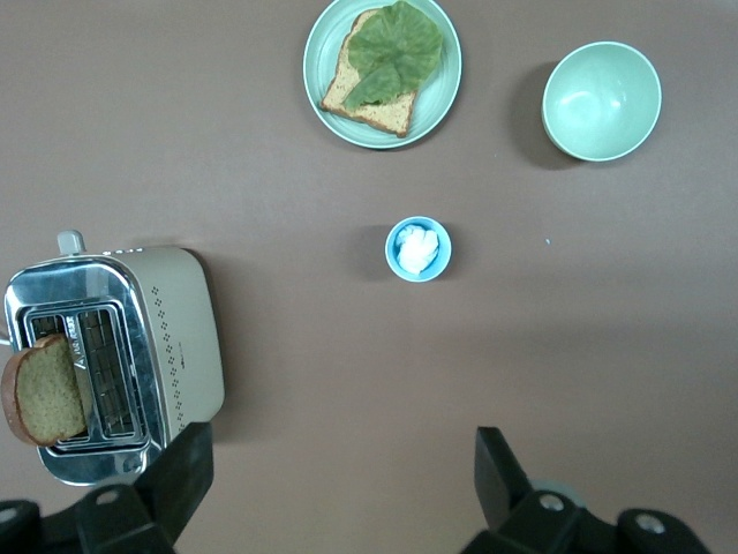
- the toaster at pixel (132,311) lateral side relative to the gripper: left
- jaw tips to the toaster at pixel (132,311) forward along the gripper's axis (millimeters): 294
